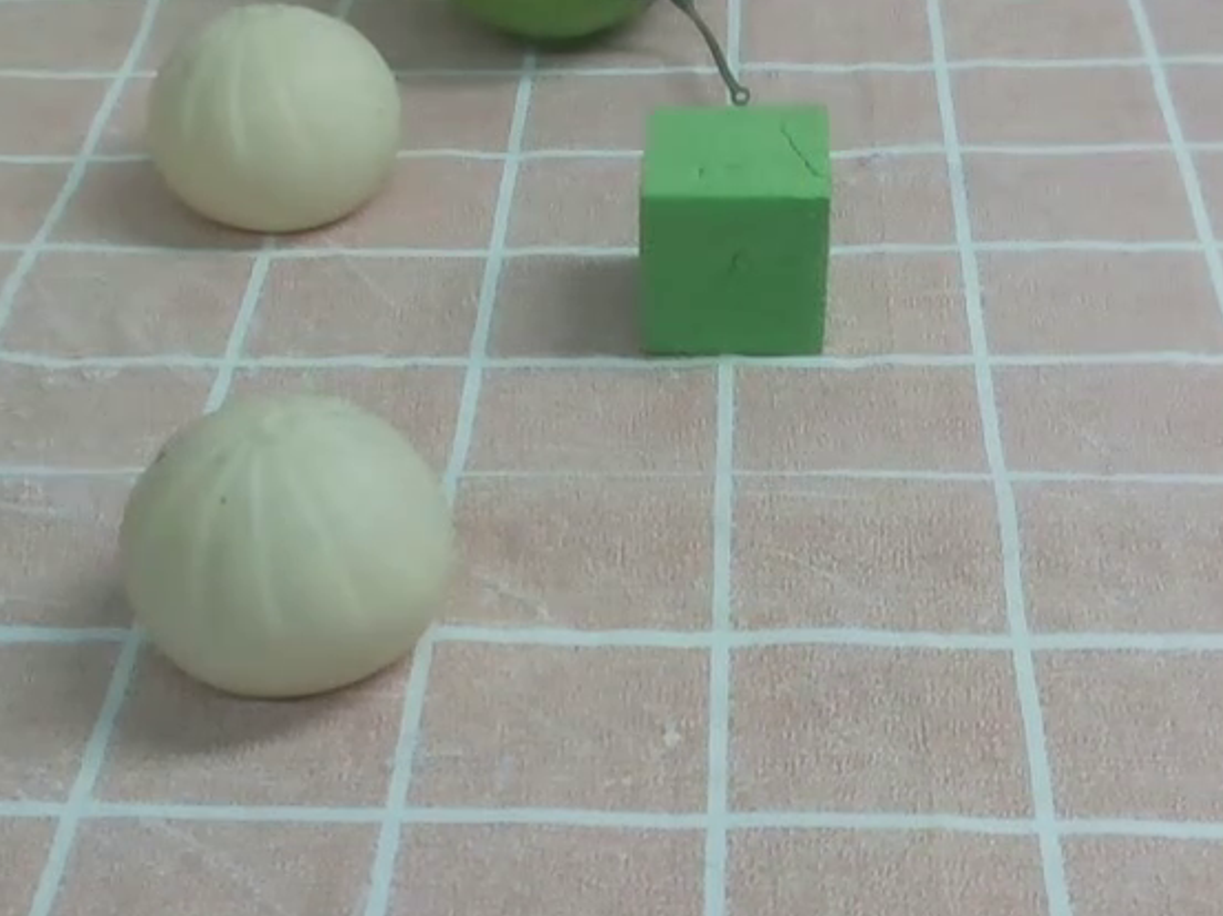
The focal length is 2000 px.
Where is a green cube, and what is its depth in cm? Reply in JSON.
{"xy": [739, 160], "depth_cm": 38.6}
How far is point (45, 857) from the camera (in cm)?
30.9
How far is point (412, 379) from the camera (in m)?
0.399
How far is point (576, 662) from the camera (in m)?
0.335
